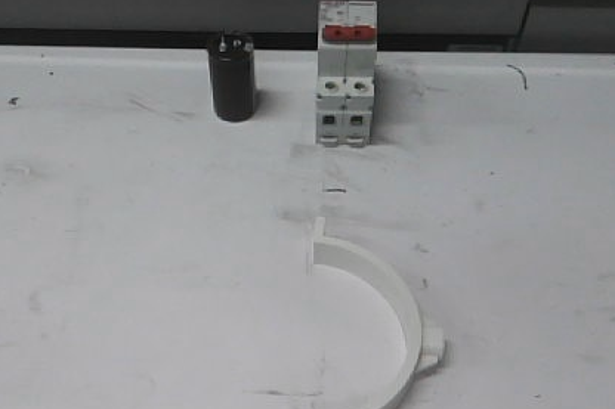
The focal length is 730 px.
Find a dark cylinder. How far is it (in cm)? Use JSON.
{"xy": [229, 49], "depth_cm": 45.6}
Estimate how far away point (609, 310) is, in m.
0.40
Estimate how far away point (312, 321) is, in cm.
40.7
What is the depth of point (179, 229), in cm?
44.5
